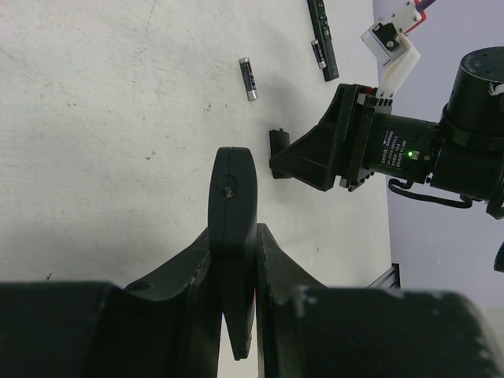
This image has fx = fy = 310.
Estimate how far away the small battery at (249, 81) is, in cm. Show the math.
Physical span ≈ 4.4 cm
Edge pixels: (243, 57), (254, 100)
Apparent span = sqrt((254 - 243)^2 + (100 - 57)^2) = 44 px
Depth = focal length * physical span / apparent span = 310 * 4.4 / 44 = 31.0 cm
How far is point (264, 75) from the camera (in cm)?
35.7
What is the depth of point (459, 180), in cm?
25.1
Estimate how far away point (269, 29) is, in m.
0.374
